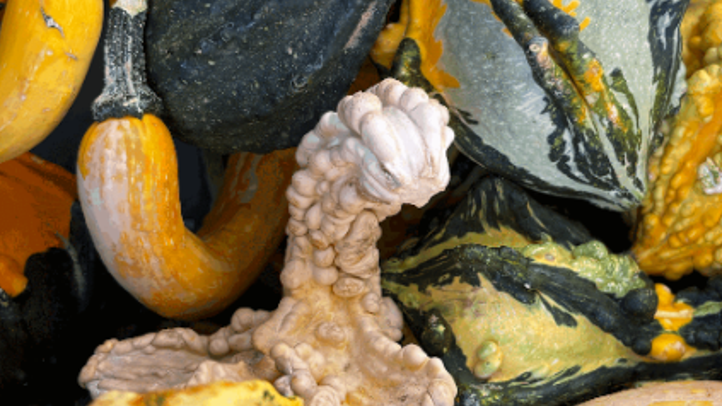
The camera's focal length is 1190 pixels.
<question>Work out how far the crookneck gourd seen at (594, 314) is from the bumpy gourd seen at (337, 309).</question>
<answer>Around 9.7cm.</answer>
<question>Give me the depth of the bumpy gourd seen at (337, 309).</question>
<answer>Roughly 40.3cm from the viewpoint.</answer>
<question>Compare the depth of the crookneck gourd seen at (594, 314) and the elongated gourd seen at (152, 193); which is closer to the camera?</question>
<answer>The elongated gourd is nearer the lens.</answer>
